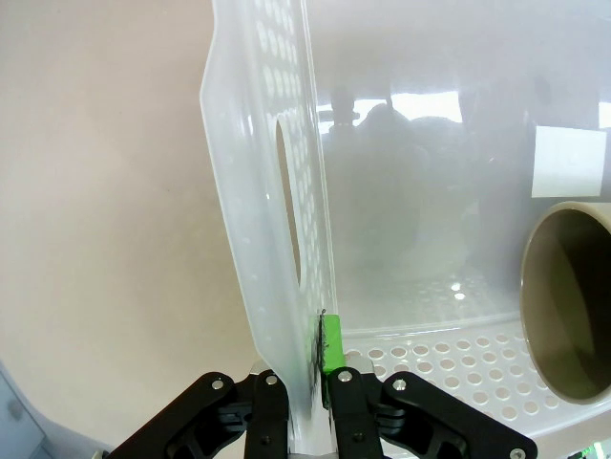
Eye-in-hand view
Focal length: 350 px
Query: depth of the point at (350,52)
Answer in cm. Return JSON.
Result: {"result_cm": 14.0}
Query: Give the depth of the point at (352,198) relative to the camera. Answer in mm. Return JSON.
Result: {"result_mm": 168}
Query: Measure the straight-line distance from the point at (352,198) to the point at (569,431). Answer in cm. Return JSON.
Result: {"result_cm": 30.9}
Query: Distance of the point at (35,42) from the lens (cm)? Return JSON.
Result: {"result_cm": 15.1}
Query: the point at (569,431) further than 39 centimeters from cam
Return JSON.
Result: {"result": false}
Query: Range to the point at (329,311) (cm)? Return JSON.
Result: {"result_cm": 18.8}
